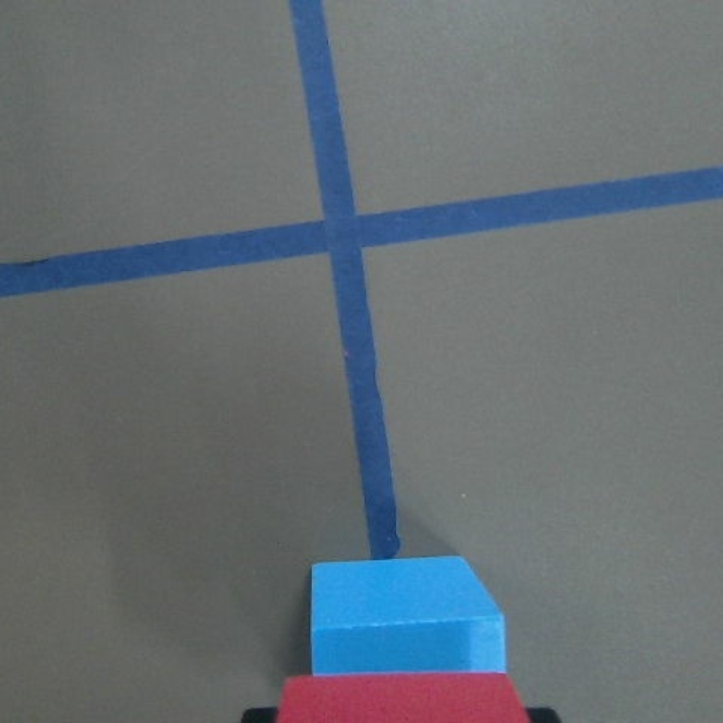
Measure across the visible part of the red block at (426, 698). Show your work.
Real span ≈ 4.5 cm
Endpoints: (282, 698), (518, 698)
Span in pixels = 518 − 282 = 236 px
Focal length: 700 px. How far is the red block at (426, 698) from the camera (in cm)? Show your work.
Depth = focal length × real span ÷ span in pixels = 700 × 4.5 ÷ 236 = 13.3 cm
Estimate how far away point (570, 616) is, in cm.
22.3
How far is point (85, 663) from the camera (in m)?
0.21
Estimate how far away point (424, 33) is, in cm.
21.3
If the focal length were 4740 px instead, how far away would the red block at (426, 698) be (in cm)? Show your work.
Depth = focal length × real span ÷ span in pixels = 4740 × 4.5 ÷ 236 = 90.4 cm
